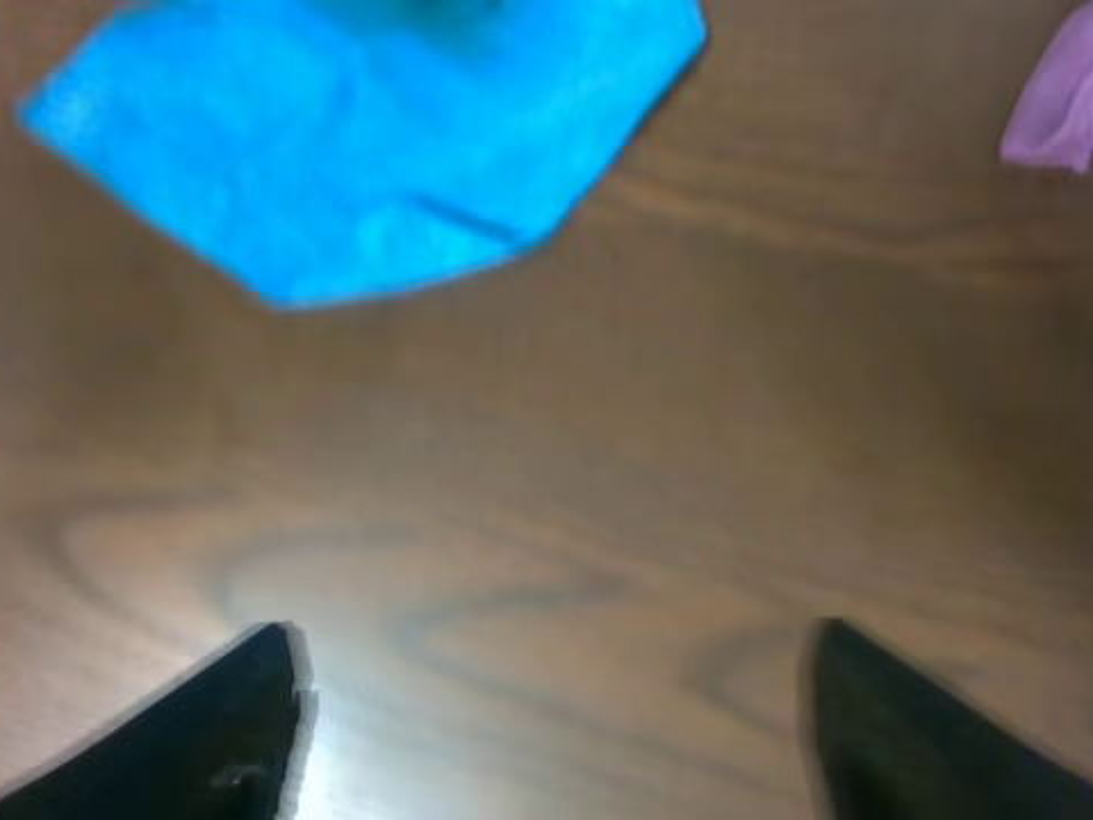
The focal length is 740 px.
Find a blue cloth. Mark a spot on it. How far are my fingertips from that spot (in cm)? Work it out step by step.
Where the fingertips would meet: pixel (542, 678), depth ≈ 9.5 cm
Blue cloth: pixel (356, 144), depth ≈ 40.1 cm
Ahead = object depth - fingertip depth = 40.1 - 9.5 = 30.6 cm
Right of the fingertips ≈ -10.2 cm
Down from the fingertips ≈ -17.7 cm
Total distance = √(ahead² + right² + down²) = √(30.6² + (-10.2)² + (-17.7)²) = 36.8 cm
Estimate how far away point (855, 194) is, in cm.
37.8
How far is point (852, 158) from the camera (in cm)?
38.3
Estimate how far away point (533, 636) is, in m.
0.340
